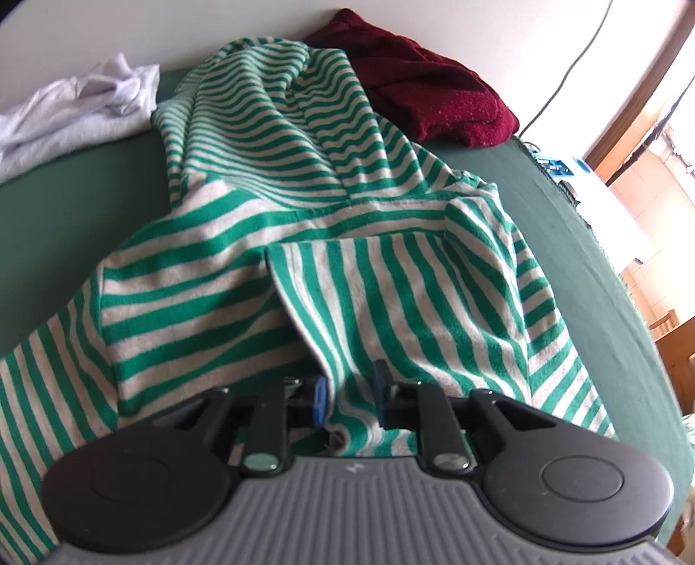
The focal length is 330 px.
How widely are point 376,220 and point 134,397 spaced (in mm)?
178

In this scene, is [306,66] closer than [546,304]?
No

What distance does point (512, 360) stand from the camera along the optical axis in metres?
0.152

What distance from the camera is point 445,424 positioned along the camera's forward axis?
71 millimetres

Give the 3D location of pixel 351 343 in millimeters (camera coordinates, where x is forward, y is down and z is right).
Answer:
(142, 25, -4)

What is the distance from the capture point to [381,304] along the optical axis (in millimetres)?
161

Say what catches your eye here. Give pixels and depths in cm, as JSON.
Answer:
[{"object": "striped garment", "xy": [304, 226], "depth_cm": 20.0}]

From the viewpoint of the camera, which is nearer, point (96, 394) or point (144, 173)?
point (96, 394)

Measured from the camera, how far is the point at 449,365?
142 millimetres

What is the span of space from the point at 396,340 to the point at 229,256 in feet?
0.301

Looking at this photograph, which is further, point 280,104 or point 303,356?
point 280,104

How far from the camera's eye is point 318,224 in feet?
0.673

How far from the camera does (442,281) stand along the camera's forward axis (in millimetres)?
177

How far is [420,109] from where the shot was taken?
0.265 meters

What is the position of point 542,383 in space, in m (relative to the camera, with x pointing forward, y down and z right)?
(0.175, 0.060, 0.116)

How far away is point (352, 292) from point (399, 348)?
0.120 ft

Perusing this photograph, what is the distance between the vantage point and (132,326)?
0.118 m

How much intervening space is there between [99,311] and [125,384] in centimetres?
3.7
